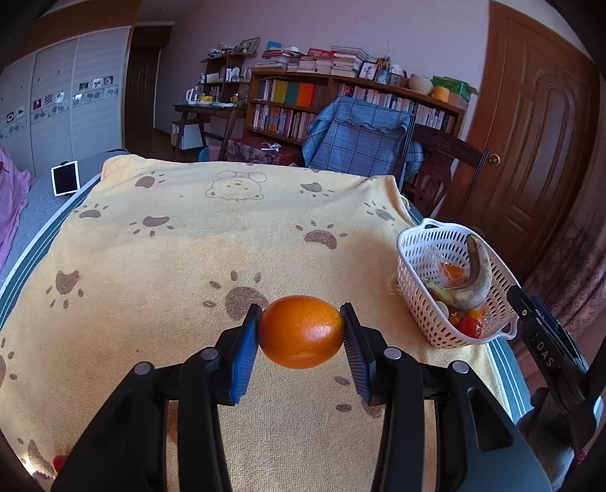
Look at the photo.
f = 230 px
The distance from the camera to the point at (331, 253) is 31 cm.
Of the pair the point at (244, 142) and the point at (160, 76), the one farther out is the point at (160, 76).
Seen from the camera, the point at (289, 362) lies at a depth of 10 cm.
Of the point at (238, 295) and the point at (223, 105), the one with the larger depth is the point at (223, 105).
The estimated depth of the point at (432, 329) from the camera is 20 cm.
distance from the point at (160, 76) to the point at (238, 295) is roughly 569 cm
Measured point to point, the point at (432, 329) and the point at (223, 105) are 216 cm apart.
